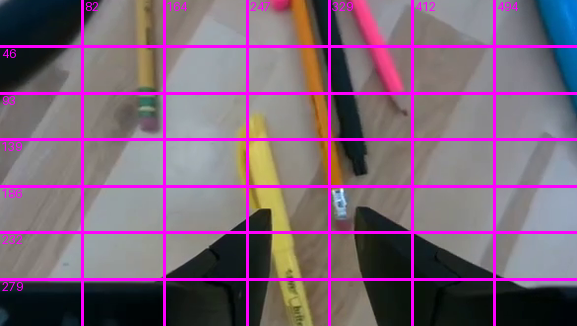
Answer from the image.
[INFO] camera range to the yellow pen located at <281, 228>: 0.145 metres
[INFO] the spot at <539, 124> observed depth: 0.162 metres
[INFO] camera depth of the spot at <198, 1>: 0.163 metres
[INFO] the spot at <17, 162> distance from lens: 0.154 metres
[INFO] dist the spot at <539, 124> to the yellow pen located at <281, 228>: 0.141 metres
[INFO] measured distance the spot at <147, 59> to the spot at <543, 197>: 0.208 metres
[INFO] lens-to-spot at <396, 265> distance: 0.074 metres
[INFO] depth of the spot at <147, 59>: 0.155 metres
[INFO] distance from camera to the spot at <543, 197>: 0.159 metres
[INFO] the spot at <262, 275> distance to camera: 0.086 metres
